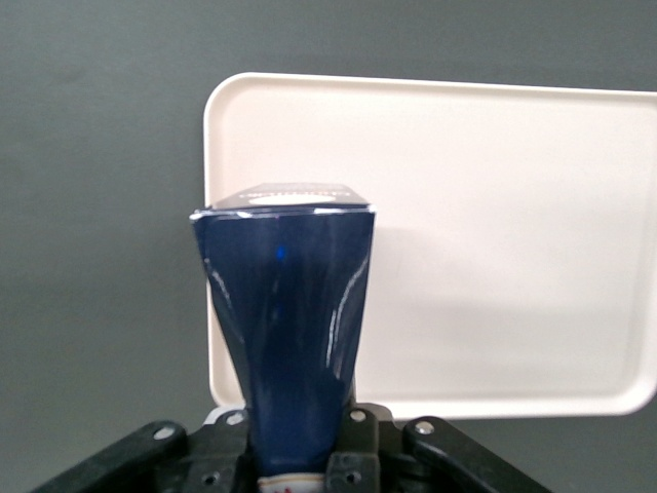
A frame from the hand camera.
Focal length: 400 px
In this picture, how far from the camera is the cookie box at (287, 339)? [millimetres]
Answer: ~97 mm
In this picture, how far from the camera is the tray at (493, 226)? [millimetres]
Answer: ~316 mm
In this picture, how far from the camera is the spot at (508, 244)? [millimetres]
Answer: ~319 mm
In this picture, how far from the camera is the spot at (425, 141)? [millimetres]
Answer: ~301 mm
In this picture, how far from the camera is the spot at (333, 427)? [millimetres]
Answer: ~105 mm
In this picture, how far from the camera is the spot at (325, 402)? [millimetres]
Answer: ~102 mm
